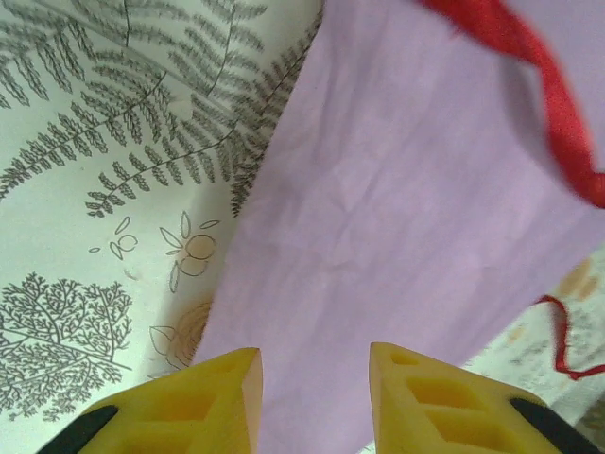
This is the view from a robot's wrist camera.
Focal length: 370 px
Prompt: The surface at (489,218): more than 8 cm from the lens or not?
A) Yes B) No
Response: A)

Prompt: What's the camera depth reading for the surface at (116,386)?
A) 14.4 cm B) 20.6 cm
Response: A)

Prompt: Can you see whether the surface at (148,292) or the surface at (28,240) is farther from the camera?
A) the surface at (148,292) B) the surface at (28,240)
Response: A)

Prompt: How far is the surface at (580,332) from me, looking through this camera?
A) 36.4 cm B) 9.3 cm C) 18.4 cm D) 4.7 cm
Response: A)

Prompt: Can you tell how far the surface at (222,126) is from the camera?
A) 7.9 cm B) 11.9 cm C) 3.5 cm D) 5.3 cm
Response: B)

